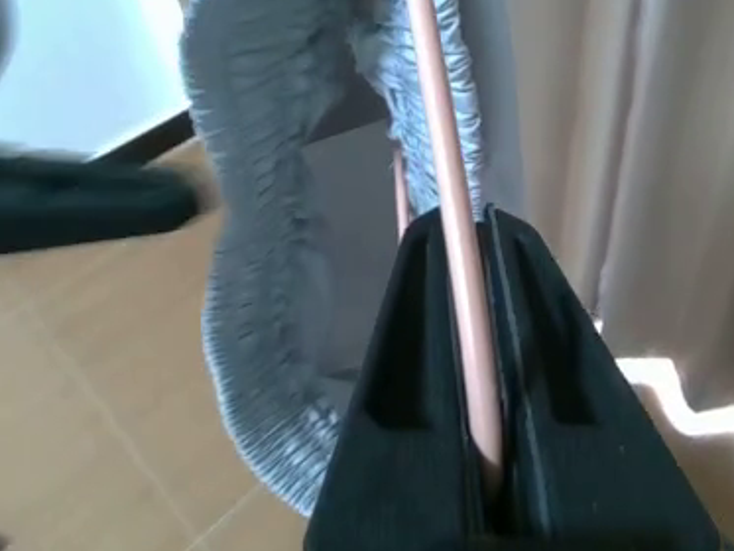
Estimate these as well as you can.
larger camera distance the point at (x=160, y=489) or the point at (x=733, y=394) = point at (x=160, y=489)
larger camera distance the point at (x=711, y=124) or the point at (x=89, y=357) = point at (x=89, y=357)
larger camera distance the point at (x=689, y=424) or the point at (x=197, y=437) = point at (x=197, y=437)
measured distance the point at (x=160, y=489) to the point at (x=733, y=394) (m) = 1.06
the point at (x=197, y=437) ↔ the point at (x=689, y=424) distance (m) = 0.94
measured distance the point at (x=711, y=124) to the point at (x=89, y=357) (m) = 1.36
